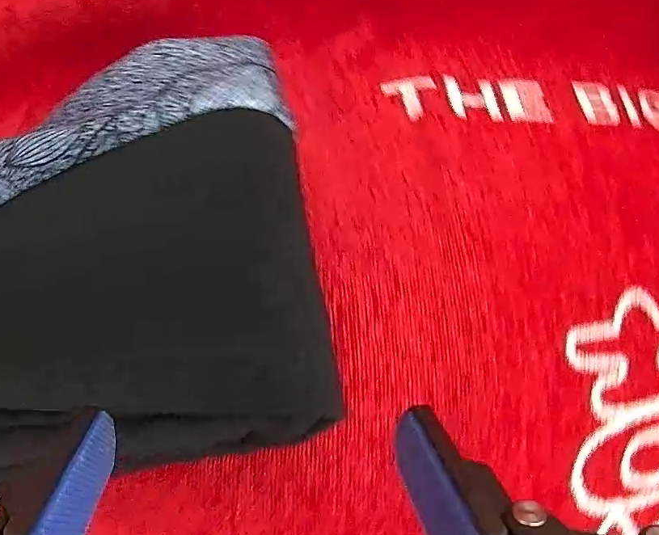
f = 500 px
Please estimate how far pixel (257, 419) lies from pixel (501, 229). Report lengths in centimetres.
roughly 14.0 cm

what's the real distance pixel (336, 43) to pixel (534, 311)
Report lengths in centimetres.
roughly 17.6 cm

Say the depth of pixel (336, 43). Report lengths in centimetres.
roughly 26.1 cm

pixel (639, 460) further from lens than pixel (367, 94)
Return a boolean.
false

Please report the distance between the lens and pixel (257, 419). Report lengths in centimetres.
roughly 14.6 cm

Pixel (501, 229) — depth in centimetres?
roughly 21.9 cm

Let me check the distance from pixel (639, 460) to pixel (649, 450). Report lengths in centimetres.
roughly 0.7 cm

